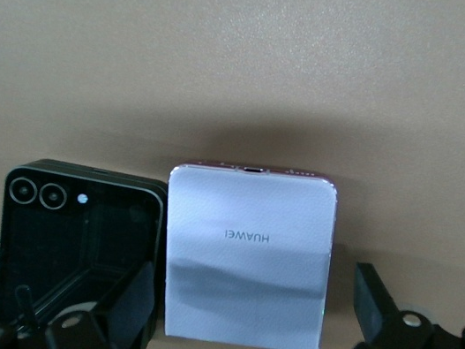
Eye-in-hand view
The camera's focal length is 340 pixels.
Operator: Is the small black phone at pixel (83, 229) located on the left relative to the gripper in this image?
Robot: yes
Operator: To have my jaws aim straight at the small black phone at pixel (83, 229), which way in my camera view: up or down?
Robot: Up.
